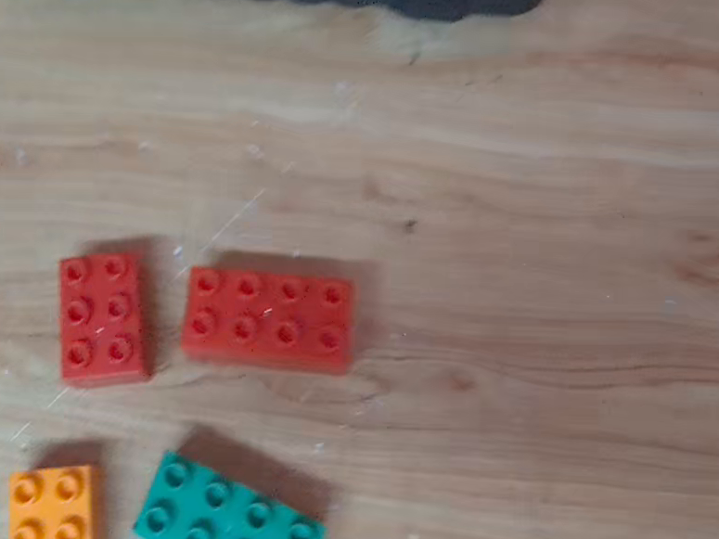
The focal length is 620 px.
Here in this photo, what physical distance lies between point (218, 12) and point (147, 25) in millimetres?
35

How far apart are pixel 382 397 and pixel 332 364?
0.093ft

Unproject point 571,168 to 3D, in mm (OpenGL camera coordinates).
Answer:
(81, 36, -298)

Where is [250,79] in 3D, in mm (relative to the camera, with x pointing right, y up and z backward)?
(-53, 81, -298)

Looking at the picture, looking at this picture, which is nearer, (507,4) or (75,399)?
(75,399)

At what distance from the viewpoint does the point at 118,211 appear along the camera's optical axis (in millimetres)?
268

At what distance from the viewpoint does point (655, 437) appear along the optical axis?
0.261 metres

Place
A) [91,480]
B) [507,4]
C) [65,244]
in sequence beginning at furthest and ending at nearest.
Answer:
[507,4], [65,244], [91,480]

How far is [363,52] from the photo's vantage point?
30.8 centimetres

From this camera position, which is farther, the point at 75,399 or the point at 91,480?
the point at 75,399

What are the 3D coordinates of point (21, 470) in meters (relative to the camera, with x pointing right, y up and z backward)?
(-0.137, -0.076, -0.223)

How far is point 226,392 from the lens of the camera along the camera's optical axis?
246 millimetres

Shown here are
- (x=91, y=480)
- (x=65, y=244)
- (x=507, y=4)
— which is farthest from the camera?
(x=507, y=4)

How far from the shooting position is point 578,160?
0.299 metres

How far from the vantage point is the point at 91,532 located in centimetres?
20.4

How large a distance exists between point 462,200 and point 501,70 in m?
0.061

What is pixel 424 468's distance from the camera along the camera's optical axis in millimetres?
246

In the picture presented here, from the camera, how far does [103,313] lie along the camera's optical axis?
23.3 cm

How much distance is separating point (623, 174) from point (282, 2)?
0.542 feet

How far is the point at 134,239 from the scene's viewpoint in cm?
26.4

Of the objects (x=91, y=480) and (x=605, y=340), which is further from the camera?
(x=605, y=340)

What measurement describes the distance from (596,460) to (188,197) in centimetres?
18.9

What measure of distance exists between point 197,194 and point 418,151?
97mm
